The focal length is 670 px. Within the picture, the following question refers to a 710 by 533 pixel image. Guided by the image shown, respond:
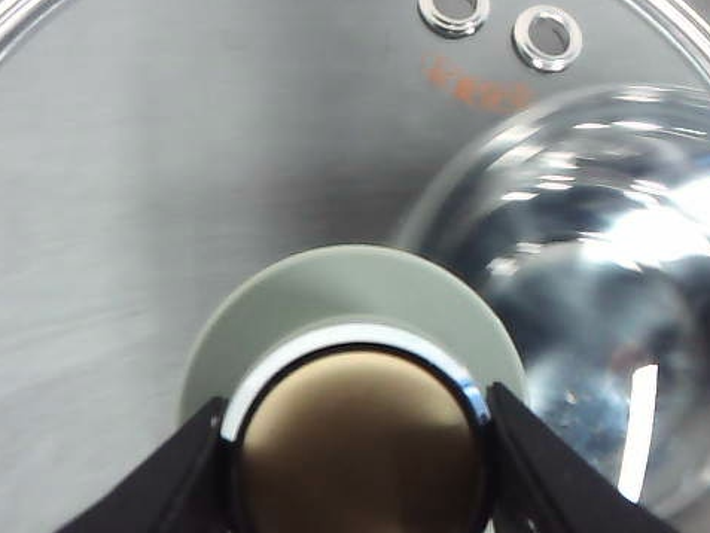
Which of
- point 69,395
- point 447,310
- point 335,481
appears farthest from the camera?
point 69,395

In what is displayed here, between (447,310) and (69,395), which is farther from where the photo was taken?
(69,395)

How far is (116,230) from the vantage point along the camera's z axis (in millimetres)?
431

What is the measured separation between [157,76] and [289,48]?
0.089 m

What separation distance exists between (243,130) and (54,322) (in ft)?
0.549

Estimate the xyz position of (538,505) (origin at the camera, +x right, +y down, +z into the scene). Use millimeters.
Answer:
(21, 28, 79)

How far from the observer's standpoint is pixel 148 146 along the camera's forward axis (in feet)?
1.440

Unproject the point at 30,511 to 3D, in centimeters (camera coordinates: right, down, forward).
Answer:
(-19.0, 14.4, 40.7)

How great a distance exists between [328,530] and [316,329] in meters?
0.028

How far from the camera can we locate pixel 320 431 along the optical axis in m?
0.099

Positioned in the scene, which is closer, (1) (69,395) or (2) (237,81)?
(1) (69,395)

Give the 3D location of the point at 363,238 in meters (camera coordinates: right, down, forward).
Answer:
(0.006, -0.018, 0.435)

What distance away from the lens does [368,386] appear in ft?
0.327

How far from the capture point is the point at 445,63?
45.2 cm

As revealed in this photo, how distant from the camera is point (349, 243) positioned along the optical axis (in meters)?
0.434

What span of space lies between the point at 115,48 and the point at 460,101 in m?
0.231

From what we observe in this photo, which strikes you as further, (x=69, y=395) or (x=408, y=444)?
(x=69, y=395)

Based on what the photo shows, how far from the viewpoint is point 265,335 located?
12.0 centimetres

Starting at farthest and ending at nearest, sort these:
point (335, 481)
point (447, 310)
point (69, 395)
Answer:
point (69, 395), point (447, 310), point (335, 481)

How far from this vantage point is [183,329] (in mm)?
424

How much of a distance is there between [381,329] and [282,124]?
0.361 meters

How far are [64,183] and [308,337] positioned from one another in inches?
15.01

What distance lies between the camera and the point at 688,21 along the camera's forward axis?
0.153 meters
